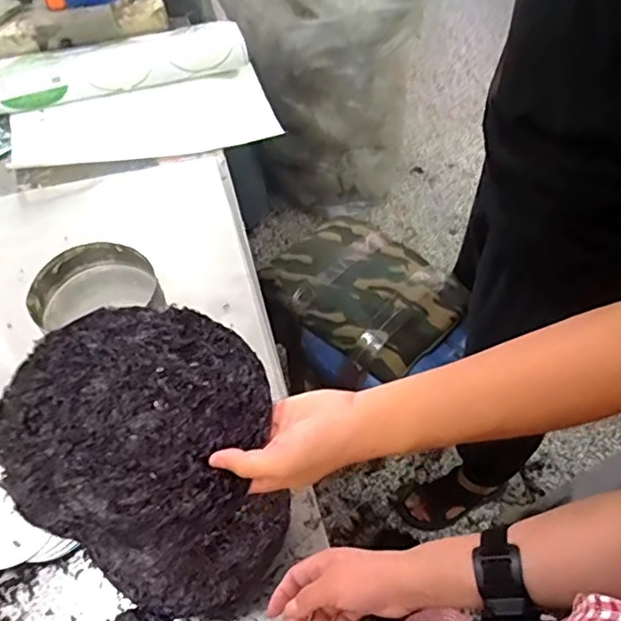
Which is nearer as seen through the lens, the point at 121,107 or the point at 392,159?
the point at 121,107

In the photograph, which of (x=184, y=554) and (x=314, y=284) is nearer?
(x=184, y=554)

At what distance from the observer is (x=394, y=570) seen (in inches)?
18.19

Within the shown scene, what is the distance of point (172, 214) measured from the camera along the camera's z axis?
1014mm

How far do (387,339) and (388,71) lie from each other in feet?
3.176

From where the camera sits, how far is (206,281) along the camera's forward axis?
93.0cm

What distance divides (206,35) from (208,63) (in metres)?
0.107

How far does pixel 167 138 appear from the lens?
3.698 ft

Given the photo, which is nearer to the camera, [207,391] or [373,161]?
[207,391]

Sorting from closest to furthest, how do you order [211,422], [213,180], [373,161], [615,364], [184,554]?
[615,364], [211,422], [184,554], [213,180], [373,161]

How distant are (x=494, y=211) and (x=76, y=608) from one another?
0.652 meters

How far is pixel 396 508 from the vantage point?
1.363 metres

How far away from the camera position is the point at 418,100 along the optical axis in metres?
2.255

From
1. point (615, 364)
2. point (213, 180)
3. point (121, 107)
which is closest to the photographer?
point (615, 364)

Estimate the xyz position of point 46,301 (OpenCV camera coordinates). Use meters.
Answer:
(-0.391, -0.012, 0.895)

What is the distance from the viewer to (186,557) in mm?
591

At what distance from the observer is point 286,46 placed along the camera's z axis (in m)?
1.462

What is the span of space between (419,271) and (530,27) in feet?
2.112

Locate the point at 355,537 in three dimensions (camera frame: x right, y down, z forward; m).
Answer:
(0.105, 0.532, 1.342)

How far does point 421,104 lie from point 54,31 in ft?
4.677

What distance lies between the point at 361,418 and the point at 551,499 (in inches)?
45.24

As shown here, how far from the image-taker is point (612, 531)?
0.403 metres

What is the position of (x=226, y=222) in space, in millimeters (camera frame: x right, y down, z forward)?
(-137, -142, 978)
